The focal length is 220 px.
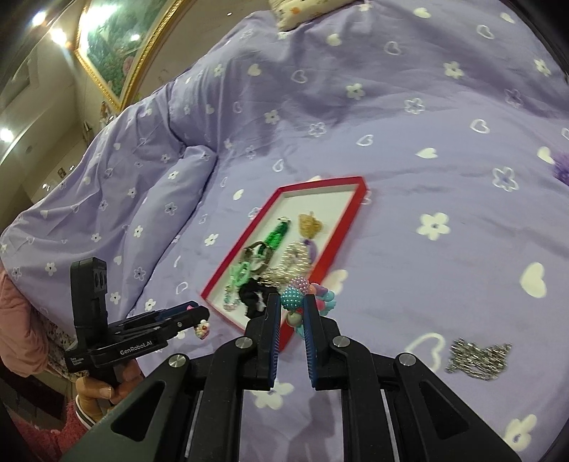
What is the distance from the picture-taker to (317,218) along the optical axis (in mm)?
372

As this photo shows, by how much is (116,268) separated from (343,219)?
75.5cm

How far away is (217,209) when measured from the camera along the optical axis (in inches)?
24.68

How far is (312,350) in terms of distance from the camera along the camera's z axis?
76 mm

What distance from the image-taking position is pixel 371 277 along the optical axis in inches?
9.39

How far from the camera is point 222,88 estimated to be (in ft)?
1.735

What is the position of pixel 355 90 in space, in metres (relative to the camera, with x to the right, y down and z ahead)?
(0.152, -0.352, 0.395)

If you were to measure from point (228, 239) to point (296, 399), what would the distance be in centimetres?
38.4

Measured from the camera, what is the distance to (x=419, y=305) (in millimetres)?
183

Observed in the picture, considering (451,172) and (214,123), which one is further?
(214,123)

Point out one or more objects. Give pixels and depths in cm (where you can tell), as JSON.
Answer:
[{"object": "colourful bead bracelet", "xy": [295, 293]}, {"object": "tray", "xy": [320, 183], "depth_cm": 39.7}]

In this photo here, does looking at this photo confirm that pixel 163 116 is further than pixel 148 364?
Yes

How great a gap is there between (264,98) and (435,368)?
2.151 feet

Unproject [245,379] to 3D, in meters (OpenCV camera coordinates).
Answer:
(-0.015, 0.046, 0.063)

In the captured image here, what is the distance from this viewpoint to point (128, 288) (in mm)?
555

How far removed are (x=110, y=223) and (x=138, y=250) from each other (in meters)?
0.213

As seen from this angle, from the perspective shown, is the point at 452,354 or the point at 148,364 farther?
the point at 148,364

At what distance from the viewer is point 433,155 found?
0.278 meters
